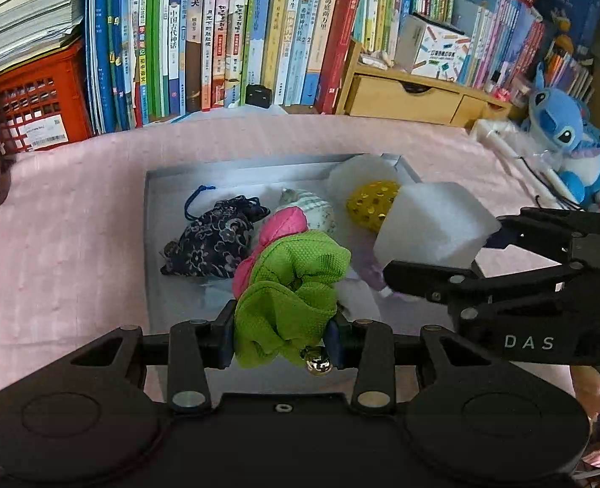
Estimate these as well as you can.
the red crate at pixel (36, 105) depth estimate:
25.2 centimetres
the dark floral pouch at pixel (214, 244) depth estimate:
22.3 centimetres
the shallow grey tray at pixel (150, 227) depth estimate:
25.3 centimetres
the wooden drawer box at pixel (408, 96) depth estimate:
46.0 centimetres
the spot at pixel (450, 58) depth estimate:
43.3 centimetres
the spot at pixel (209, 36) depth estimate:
32.9 centimetres
